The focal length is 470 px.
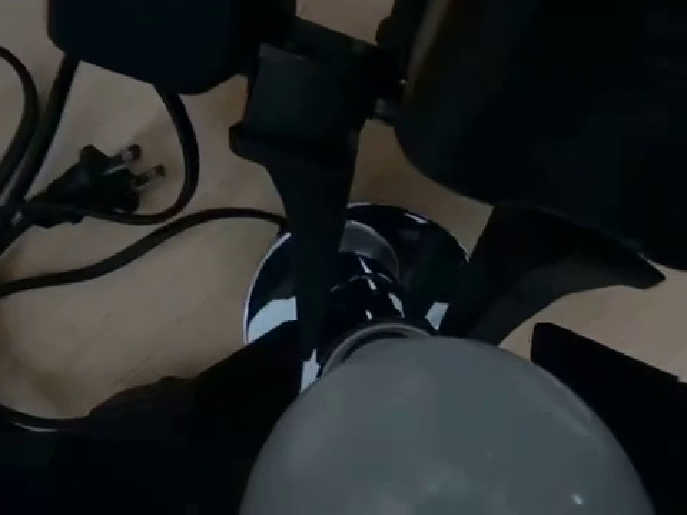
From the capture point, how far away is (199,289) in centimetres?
19.7

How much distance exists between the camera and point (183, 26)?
0.089m

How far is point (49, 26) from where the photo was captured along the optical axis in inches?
3.68

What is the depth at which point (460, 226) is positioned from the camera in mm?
199

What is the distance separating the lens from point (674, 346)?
0.688 ft

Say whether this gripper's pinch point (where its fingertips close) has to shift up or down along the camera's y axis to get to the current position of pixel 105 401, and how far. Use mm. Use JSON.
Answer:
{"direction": "down", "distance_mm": 41}

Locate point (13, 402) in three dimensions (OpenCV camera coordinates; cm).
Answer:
(-13.6, 6.0, 19.9)

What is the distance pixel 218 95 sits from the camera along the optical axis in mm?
187

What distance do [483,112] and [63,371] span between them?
0.208 metres

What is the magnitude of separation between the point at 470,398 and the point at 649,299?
7.59 inches

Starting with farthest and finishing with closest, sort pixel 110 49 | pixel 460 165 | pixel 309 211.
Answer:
pixel 309 211 > pixel 110 49 > pixel 460 165

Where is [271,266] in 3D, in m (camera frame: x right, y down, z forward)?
(-0.029, 0.004, 0.193)

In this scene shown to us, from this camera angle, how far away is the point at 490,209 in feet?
0.650

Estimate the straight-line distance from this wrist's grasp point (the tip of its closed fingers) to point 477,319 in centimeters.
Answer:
3.5

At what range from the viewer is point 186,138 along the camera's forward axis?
18.5 cm

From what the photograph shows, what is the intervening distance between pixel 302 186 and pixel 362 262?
0.079 meters

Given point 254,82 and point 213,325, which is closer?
point 254,82

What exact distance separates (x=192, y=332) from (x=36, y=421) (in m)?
0.065

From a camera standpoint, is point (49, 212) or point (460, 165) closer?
point (460, 165)

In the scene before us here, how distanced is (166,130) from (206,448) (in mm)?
156

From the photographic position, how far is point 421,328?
13.0cm

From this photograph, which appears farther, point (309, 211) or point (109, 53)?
point (309, 211)

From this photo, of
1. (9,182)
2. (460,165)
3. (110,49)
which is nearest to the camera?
(460,165)

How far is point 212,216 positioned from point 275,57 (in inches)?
4.06

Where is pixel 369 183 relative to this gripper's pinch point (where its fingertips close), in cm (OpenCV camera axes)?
(-0.6, -5.0, 8.7)

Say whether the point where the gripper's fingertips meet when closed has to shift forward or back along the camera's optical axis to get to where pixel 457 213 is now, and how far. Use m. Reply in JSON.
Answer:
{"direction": "forward", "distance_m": 0.090}

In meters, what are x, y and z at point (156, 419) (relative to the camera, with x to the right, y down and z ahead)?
(-0.025, 0.022, 0.064)
